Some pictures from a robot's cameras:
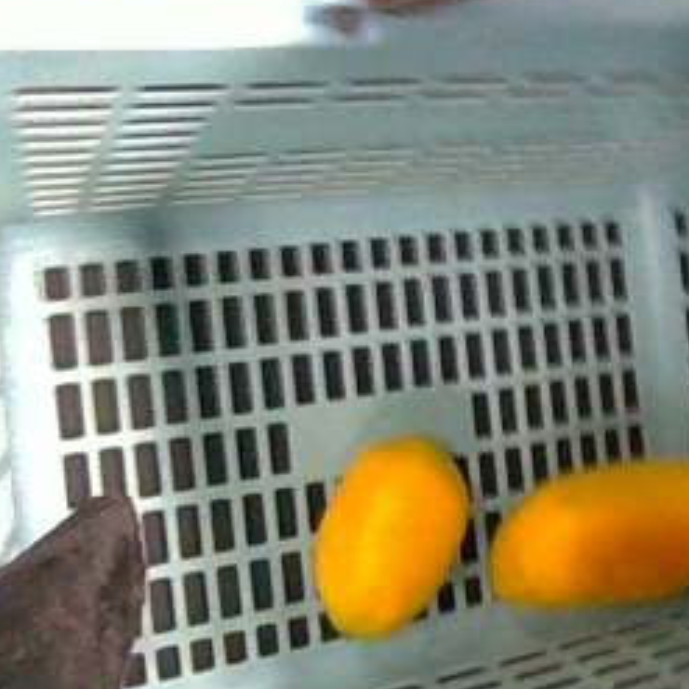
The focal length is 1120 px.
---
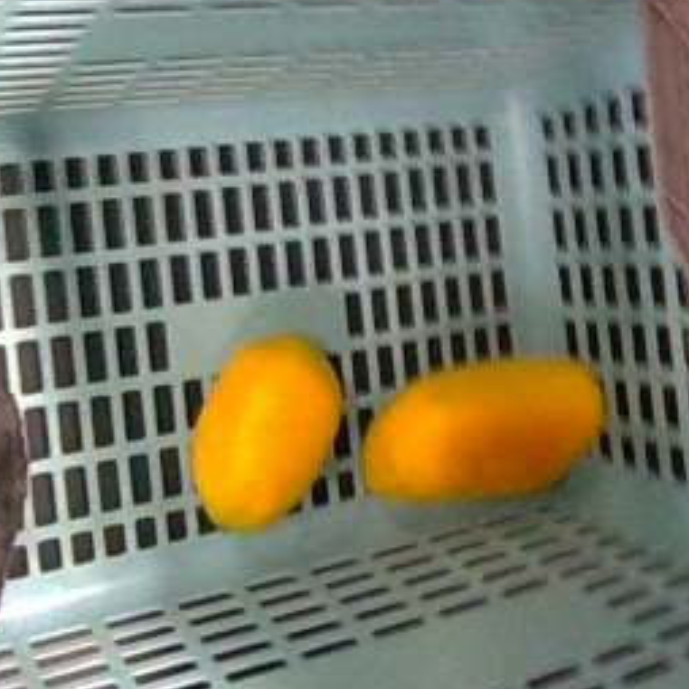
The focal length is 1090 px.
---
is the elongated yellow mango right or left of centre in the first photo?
Right
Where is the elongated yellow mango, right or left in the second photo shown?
Right
